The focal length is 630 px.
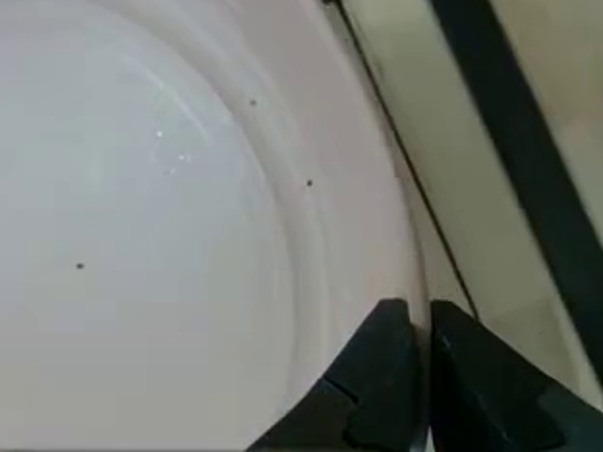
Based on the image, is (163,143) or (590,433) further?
(163,143)

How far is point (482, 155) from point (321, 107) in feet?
0.591

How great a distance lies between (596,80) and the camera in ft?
0.905

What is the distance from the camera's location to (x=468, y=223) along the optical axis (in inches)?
10.84

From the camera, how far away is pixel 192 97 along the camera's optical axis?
0.136 meters

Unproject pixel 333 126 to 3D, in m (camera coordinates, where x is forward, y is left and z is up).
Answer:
(0.114, -0.006, 0.018)

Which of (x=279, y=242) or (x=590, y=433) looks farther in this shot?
(x=279, y=242)

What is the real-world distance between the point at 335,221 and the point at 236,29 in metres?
0.042

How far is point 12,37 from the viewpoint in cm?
14.9

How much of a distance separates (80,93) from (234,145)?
39 millimetres

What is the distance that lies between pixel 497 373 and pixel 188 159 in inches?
3.46

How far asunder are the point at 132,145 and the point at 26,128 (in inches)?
1.09

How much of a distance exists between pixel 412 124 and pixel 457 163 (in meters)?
0.027

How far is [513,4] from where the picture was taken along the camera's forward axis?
280 mm

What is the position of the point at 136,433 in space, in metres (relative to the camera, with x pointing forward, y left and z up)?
(0.156, 0.039, -0.050)

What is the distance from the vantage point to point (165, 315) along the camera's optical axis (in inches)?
5.86

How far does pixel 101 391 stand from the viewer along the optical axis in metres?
0.159

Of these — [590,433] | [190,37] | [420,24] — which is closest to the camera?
[590,433]

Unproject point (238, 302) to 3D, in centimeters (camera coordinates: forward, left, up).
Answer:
(14.2, 1.4, -1.7)

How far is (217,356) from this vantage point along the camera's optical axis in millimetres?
146

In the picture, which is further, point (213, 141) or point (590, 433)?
point (213, 141)

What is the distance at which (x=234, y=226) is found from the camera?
0.139 metres

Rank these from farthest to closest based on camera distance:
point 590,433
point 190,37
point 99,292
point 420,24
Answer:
point 420,24
point 99,292
point 190,37
point 590,433
